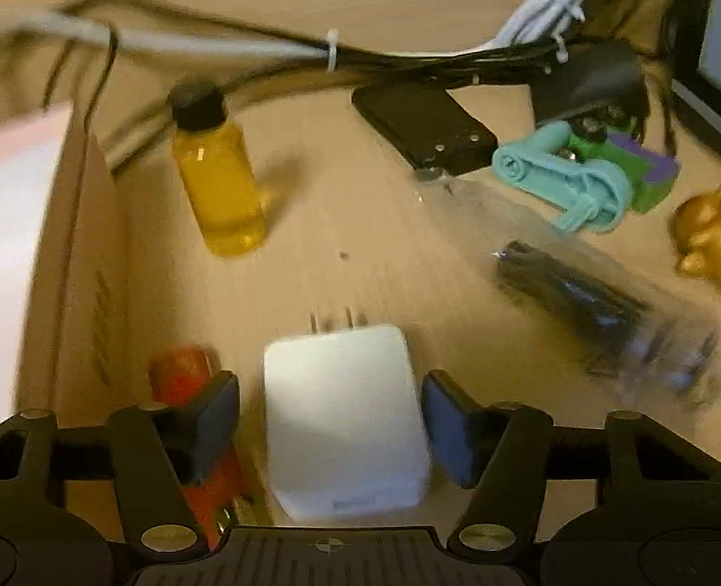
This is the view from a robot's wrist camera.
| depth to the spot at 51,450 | 3 inches |
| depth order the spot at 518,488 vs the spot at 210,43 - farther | The spot at 210,43 |
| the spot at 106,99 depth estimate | 12 inches |
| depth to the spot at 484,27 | 12 inches |
